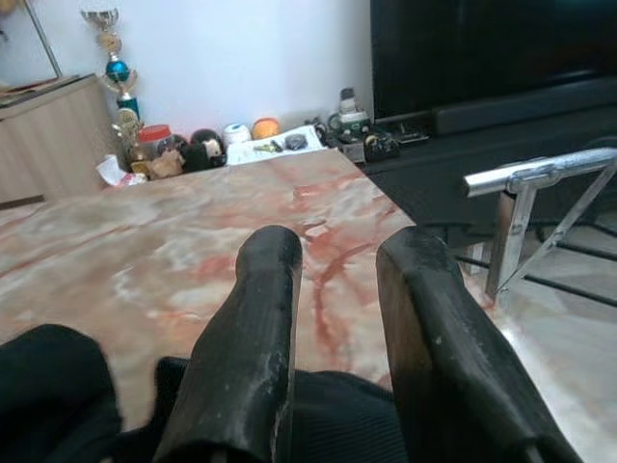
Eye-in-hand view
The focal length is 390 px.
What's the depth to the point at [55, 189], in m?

0.787

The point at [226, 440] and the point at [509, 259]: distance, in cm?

36.9

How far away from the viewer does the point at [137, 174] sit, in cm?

116.1

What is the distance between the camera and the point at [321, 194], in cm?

51.9

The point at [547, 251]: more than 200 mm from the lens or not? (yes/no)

Yes.

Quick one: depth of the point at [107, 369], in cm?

22.5

